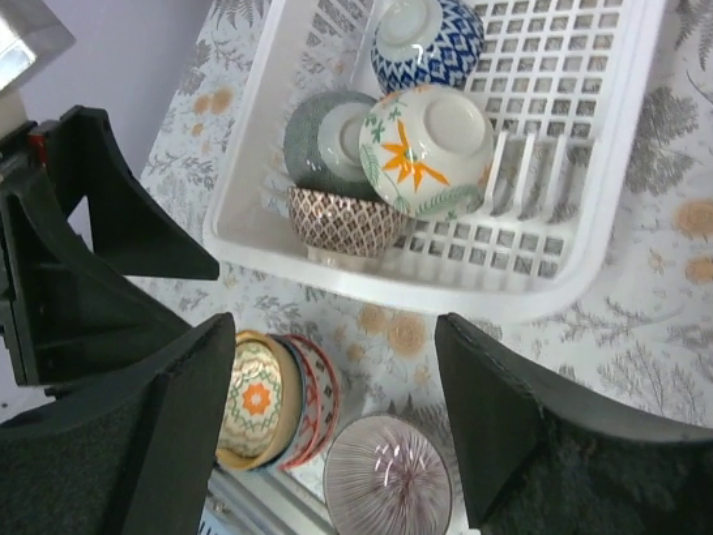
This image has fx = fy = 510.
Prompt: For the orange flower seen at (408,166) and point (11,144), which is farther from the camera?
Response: The more distant is the orange flower seen at (408,166).

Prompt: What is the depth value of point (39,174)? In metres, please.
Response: Somewhere near 0.202 m.

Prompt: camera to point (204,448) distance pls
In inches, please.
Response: Around 4.6 in.

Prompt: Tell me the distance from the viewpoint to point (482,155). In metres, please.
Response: Its depth is about 0.402 m.

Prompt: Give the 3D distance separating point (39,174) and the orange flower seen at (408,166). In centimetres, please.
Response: I get 26.1 cm.

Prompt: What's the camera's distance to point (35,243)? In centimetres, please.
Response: It's about 21.0 cm away.

